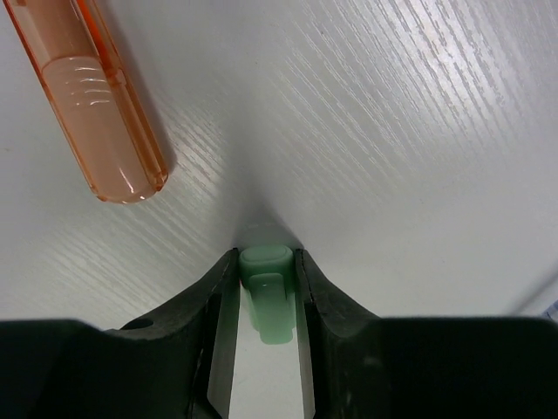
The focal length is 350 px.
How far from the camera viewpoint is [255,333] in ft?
0.575

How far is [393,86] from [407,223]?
5.5 cm

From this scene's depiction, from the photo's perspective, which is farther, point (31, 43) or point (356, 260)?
point (356, 260)

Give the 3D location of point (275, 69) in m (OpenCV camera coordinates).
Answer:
(-0.002, -0.046, 0.112)

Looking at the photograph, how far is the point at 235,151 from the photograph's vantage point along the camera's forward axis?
12.7 cm

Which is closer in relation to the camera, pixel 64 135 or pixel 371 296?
pixel 64 135

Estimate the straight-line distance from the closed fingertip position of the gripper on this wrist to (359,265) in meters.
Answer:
0.040

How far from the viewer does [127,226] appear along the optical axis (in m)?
0.145

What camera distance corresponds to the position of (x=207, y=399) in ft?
0.245

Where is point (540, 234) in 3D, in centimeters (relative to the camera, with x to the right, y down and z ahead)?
(10.8, 0.9, 14.1)

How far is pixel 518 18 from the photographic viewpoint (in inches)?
4.06

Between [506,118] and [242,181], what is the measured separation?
96 mm

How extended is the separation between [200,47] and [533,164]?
0.125 meters

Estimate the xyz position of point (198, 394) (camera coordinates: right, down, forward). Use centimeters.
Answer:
(-1.7, 3.7, 6.9)

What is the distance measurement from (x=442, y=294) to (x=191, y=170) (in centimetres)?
12.5

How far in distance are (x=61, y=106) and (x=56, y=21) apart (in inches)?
0.94

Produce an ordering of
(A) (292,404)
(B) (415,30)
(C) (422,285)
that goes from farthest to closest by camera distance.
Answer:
(A) (292,404) > (C) (422,285) > (B) (415,30)

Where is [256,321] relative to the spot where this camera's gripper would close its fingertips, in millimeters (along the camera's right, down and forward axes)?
(-5, 29, 3)

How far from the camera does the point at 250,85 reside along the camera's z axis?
11.5 cm

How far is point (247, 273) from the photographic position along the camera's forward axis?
13.8 centimetres

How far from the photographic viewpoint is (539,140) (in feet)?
0.399

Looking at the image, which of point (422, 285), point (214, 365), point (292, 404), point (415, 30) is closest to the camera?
point (214, 365)

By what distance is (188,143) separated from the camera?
126 millimetres

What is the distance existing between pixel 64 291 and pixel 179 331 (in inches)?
5.21

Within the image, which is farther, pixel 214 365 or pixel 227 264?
pixel 227 264

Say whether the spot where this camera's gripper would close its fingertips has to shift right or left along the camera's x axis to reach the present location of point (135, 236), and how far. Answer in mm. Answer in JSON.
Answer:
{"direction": "left", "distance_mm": 57}

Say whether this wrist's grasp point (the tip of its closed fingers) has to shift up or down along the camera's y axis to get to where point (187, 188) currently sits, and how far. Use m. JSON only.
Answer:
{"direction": "up", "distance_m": 0.028}
